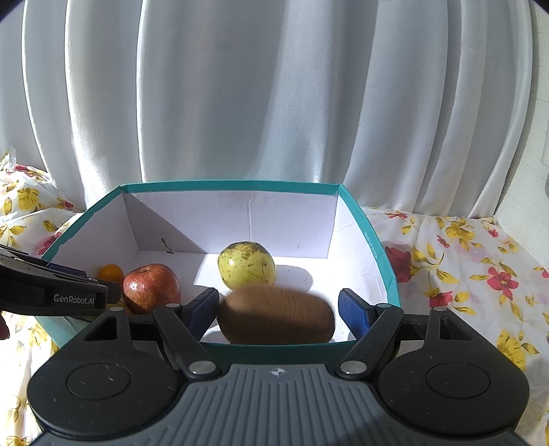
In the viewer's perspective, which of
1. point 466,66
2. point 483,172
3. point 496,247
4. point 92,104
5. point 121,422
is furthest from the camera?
point 483,172

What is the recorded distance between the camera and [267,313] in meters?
0.114

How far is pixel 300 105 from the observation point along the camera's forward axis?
34.0 centimetres

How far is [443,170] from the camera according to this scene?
0.380 metres

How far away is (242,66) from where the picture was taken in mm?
308

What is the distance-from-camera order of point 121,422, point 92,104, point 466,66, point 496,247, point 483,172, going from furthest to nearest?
1. point 483,172
2. point 496,247
3. point 92,104
4. point 466,66
5. point 121,422

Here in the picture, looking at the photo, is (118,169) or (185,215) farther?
(118,169)

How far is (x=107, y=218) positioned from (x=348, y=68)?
38.0cm

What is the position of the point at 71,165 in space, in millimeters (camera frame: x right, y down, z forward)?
(-433, -138, 395)

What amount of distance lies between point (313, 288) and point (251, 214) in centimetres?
11.3

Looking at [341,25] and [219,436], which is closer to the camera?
[219,436]

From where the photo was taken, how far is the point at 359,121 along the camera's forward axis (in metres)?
0.351

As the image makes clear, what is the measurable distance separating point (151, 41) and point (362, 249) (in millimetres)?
377

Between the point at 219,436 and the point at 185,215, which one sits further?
the point at 185,215

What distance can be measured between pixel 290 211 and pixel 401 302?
0.170 metres

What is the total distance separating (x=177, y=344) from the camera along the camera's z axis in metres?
0.065

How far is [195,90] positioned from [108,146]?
183mm

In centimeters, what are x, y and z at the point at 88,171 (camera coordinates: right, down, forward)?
(-35.4, -11.1, 37.1)

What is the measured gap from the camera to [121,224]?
29.4cm

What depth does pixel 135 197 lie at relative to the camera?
0.293 m

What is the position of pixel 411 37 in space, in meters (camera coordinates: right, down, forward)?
(0.193, -0.280, 0.254)

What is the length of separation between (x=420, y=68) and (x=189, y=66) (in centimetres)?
33.7

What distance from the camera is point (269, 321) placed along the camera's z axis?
0.372 ft
